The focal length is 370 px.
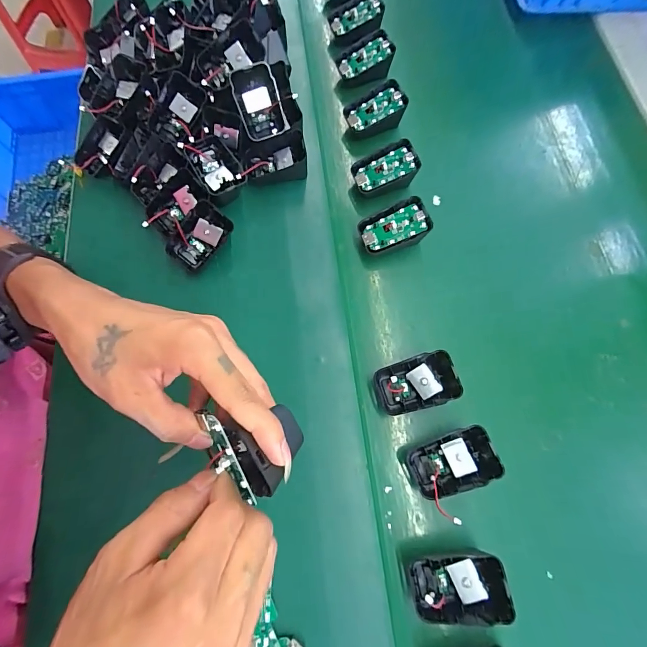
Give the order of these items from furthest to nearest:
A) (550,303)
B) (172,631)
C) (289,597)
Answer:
(550,303), (289,597), (172,631)

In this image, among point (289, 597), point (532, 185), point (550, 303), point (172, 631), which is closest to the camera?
point (172, 631)

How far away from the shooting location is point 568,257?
410 mm

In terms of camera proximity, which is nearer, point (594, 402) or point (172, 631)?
point (172, 631)

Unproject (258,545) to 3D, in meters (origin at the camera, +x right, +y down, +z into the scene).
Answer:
(-0.035, 0.115, 0.198)

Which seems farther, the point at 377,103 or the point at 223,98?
the point at 377,103

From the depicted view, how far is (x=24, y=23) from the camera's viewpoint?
1.35 meters

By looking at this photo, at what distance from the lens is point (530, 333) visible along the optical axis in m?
0.39

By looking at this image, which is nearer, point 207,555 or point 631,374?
point 207,555

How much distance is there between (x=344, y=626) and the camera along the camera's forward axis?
1.110 feet

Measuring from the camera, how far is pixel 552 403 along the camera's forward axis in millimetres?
365

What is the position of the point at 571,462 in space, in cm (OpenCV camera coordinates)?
(22.4, 12.4, 35.3)

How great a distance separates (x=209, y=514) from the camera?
18.9 cm

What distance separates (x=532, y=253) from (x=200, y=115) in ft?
1.29

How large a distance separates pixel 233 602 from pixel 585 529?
319 mm

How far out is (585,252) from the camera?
1.344ft

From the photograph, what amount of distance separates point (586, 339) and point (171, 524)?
0.40 metres

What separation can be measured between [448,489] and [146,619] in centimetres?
23.9

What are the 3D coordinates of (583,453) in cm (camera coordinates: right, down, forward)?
(23.4, 11.5, 35.1)

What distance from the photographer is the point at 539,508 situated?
1.144 feet

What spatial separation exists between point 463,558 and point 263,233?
34.5 cm

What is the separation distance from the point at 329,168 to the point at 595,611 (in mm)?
484

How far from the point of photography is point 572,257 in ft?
1.34
